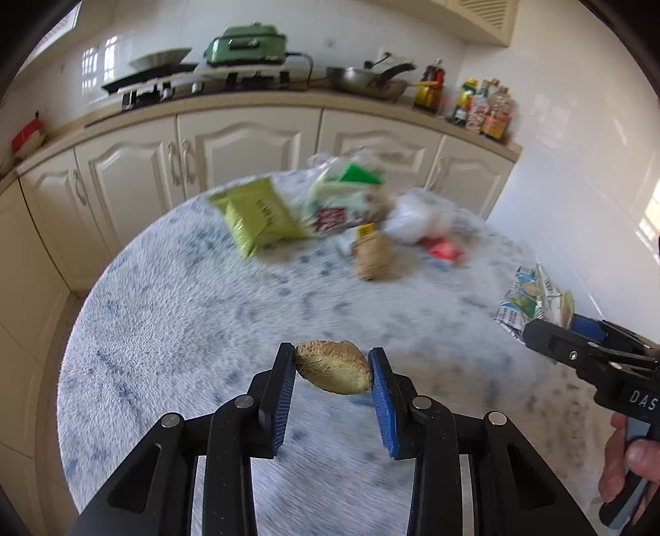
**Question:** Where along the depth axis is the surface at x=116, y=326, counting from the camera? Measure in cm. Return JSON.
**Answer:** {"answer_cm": 14.5}

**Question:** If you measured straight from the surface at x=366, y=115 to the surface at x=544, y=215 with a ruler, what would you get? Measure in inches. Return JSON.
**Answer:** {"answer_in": 29.0}

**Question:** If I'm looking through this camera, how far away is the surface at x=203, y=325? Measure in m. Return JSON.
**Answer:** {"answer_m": 0.163}

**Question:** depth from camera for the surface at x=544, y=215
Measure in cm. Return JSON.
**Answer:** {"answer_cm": 68.7}

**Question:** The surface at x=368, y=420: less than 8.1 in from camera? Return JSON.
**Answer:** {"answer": true}

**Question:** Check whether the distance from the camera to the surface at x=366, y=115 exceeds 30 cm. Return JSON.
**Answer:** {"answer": true}

